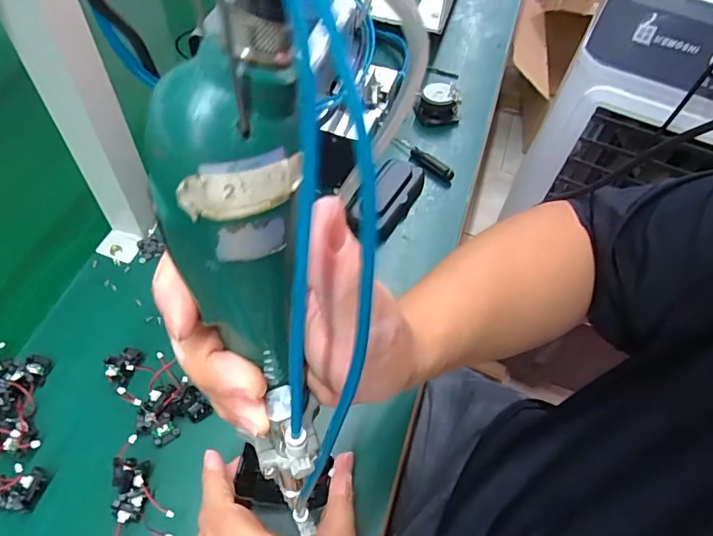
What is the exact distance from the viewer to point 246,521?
0.302 metres

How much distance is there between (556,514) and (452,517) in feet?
0.394

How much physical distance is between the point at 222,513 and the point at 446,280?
202 mm

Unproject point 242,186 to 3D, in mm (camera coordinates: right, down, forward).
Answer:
(-31, -22, 135)

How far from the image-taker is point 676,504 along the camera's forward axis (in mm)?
289

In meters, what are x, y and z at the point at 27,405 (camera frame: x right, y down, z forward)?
(-0.272, 0.114, 0.396)

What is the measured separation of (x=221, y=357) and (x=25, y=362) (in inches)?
12.59

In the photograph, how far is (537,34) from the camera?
1.696 m

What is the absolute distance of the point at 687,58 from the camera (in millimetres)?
559

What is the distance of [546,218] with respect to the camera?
1.222ft

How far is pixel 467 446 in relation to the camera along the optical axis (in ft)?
1.780

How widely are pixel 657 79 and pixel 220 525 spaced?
2.032 ft

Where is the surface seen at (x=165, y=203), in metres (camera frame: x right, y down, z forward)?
(-0.055, -0.018, 0.140)

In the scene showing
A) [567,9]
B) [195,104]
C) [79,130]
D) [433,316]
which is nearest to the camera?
[195,104]

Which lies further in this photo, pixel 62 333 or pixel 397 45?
pixel 397 45

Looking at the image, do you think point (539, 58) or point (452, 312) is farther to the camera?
point (539, 58)

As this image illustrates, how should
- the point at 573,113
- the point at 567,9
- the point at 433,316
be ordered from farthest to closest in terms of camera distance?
the point at 567,9, the point at 573,113, the point at 433,316

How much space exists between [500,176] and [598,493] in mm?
1306

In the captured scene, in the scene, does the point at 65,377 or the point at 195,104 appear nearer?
the point at 195,104

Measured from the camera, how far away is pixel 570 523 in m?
0.351

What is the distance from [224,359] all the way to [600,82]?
1.950ft

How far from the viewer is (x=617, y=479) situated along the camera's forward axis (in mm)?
329

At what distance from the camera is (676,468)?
29.5 centimetres
